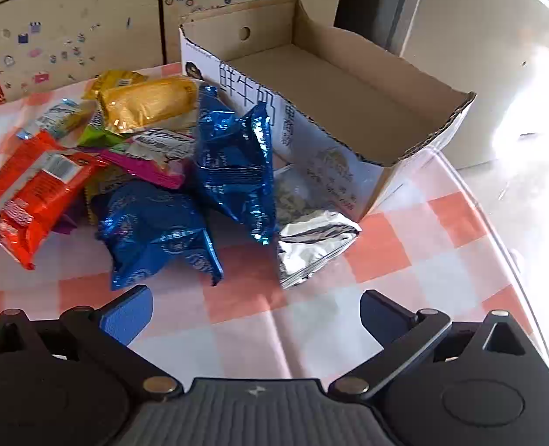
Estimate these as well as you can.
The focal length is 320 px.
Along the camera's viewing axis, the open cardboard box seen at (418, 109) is 348 millimetres out.
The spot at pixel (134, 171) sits 212 millimetres from the camera.
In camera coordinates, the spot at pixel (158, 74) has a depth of 389 millimetres.
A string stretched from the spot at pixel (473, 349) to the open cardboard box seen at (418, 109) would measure 353 millimetres.
